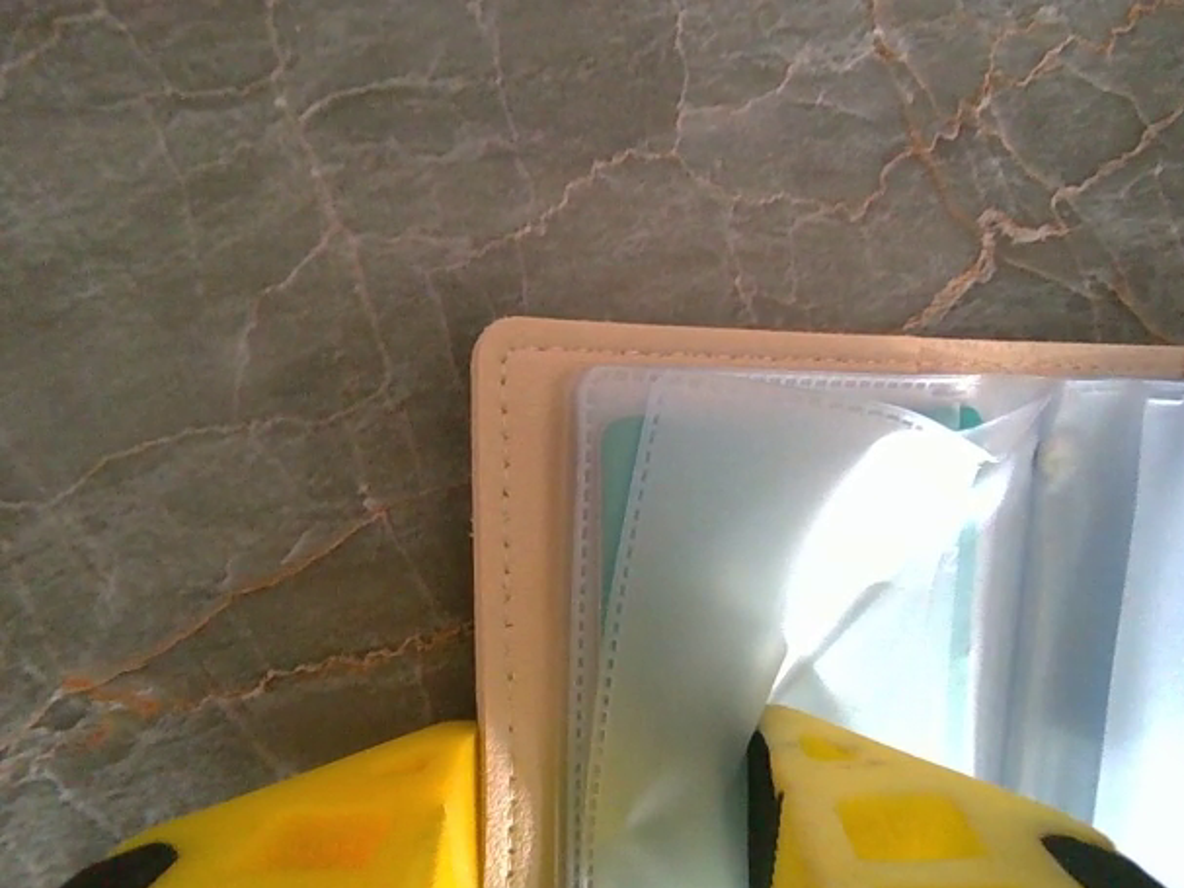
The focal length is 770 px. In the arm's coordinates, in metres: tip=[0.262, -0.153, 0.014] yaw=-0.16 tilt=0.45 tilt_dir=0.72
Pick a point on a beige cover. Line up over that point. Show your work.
Beige cover: pixel (531, 360)
Spot straight below the gripper: (624, 754)
Offset right in the image: about -0.010 m
Offset up in the image: about 0.048 m
Image right, in the arm's axes = (cos(yaw), sin(yaw)) = (cos(-0.16), sin(-0.16)) = (0.987, -0.159)
Image up, in the arm's axes = (-sin(yaw), cos(yaw)) = (0.159, 0.987)
Move = offset right * image right + offset up * image up = -0.010 * (0.987, -0.159) + 0.048 * (0.159, 0.987) = (-0.002, 0.049) m
New position = tip + move = (0.262, -0.153) + (-0.002, 0.049) = (0.260, -0.104) m
Distance to move = sqrt((-0.002)^2 + 0.049^2) = 0.049 m
Lined up before the move (within 0.02 m)? 0.049 >= 0.02, so no
